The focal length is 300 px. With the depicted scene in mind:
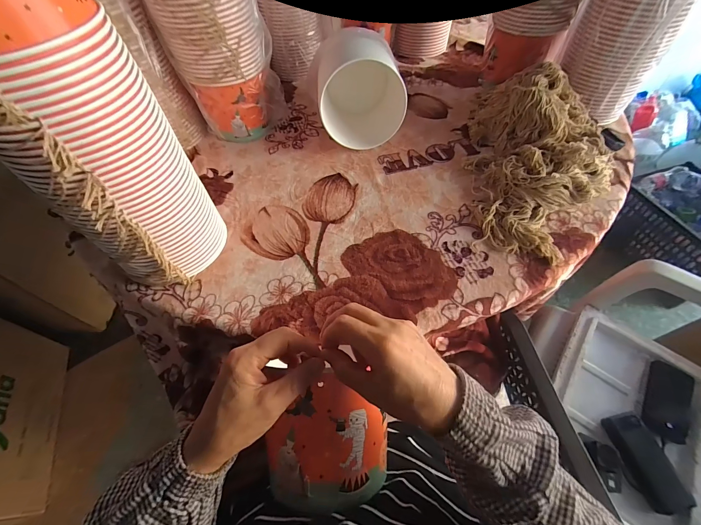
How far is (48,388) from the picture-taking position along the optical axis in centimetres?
102.0

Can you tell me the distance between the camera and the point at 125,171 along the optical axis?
0.340 meters

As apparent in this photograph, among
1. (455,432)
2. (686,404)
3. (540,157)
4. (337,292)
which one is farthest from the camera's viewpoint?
(686,404)

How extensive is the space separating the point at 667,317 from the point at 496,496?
1.478 meters

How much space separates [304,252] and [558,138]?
0.503 metres

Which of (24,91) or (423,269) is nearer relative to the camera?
(24,91)

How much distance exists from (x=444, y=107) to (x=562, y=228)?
40.4cm

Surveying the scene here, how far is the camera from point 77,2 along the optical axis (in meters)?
0.255

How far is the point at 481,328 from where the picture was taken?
51.4 cm

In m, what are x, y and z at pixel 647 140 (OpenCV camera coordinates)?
(1.440, -0.593, 1.455)

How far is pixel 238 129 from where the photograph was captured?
2.150 feet

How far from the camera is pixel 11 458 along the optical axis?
0.871m

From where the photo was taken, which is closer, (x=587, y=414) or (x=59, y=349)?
(x=587, y=414)

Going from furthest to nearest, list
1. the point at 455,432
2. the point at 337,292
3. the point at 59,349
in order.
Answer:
the point at 59,349
the point at 337,292
the point at 455,432

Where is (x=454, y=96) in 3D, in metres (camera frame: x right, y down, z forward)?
(0.256, -0.411, 0.741)

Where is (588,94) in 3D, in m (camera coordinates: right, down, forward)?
(0.485, -0.342, 0.610)

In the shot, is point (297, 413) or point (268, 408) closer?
point (268, 408)

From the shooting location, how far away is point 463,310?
42.2 centimetres

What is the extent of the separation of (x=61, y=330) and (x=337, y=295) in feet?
4.488

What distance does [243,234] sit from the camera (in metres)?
0.517

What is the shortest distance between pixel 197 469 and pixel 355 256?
13.02 inches

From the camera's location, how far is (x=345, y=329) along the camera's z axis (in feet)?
0.772

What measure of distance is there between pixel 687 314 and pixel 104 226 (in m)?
1.822
